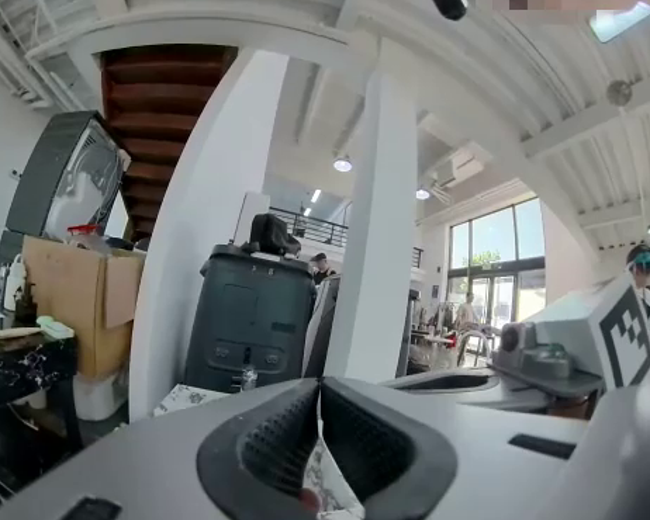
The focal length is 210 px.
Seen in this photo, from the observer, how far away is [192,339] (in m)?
0.837

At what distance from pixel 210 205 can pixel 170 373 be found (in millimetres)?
966

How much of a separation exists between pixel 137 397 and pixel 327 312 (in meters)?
1.101

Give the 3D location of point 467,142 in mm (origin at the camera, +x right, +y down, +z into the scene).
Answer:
(3424, -2878, 4285)

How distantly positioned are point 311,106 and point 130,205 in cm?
455.7

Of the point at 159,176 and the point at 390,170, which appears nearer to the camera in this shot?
the point at 390,170

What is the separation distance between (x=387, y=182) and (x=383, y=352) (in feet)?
2.149

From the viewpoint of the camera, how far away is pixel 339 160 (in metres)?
5.686

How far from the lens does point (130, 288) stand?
2.099ft

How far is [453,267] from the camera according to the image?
243.99 inches

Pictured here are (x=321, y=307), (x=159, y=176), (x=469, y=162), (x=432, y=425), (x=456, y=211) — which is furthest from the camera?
(x=456, y=211)

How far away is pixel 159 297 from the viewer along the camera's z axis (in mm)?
730

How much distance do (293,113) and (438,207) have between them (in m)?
4.978

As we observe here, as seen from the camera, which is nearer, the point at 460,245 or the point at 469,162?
the point at 469,162

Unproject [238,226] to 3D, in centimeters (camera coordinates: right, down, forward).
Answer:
(-89.0, -35.1, 209.2)

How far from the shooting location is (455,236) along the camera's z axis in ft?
20.960

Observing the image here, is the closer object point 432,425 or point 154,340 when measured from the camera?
point 432,425

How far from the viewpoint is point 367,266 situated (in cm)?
73.7

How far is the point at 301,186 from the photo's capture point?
6037 mm

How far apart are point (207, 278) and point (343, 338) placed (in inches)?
26.13

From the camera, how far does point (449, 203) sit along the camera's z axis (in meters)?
5.834

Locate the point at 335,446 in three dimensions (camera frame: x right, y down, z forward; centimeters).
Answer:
(0.6, 9.4, 8.4)

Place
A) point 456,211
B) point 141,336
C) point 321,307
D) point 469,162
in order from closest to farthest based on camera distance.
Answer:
point 141,336, point 321,307, point 469,162, point 456,211
